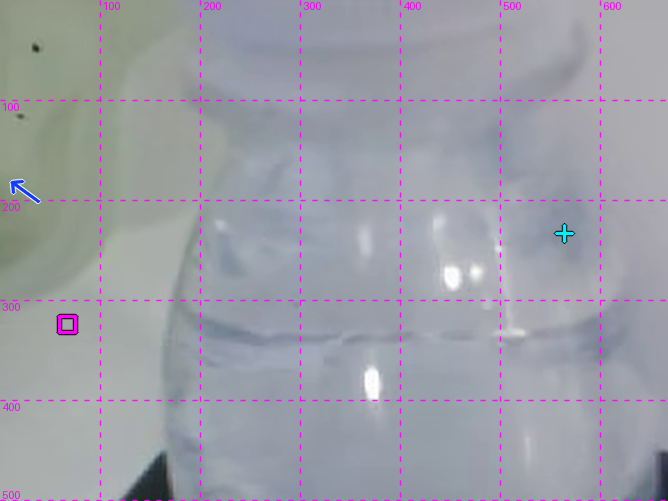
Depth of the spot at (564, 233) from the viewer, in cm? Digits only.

27.9

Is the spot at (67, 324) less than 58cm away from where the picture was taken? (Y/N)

Y

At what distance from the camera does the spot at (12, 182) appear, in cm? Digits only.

28.4

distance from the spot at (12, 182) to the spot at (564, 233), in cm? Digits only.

13.8

